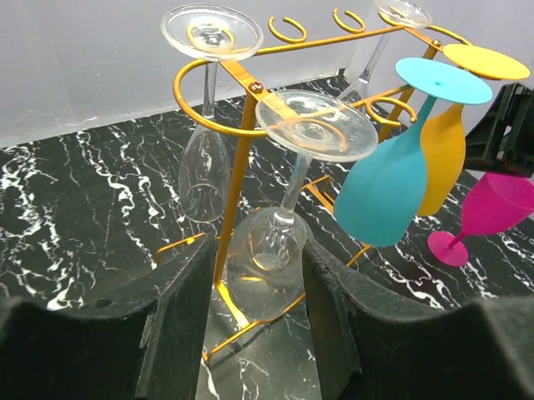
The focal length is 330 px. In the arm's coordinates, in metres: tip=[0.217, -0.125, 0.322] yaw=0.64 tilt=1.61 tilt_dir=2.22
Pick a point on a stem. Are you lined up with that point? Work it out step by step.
Stem: at (210, 78)
Where the gripper would land if lowered vertically: (208, 396)
Offset right in the image ≈ -0.039 m
Offset up in the image ≈ 0.151 m
Image right, in the arm's axes = (cos(yaw), sin(yaw)) = (cos(0.64), sin(0.64)) = (0.802, 0.597)
Image up, in the arm's axes = (-sin(yaw), cos(yaw)) = (-0.597, 0.802)
Move = offset right × image right + offset up × image up = -0.039 × (0.802, 0.597) + 0.151 × (-0.597, 0.802) = (-0.121, 0.098) m
Goal = tip + move = (0.217, -0.125) + (-0.121, 0.098) = (0.096, -0.027) m
Distance to move = √((-0.121)² + 0.098²) = 0.156 m
Lined up (within 0.02 m)? 0.156 ≥ 0.02, so no
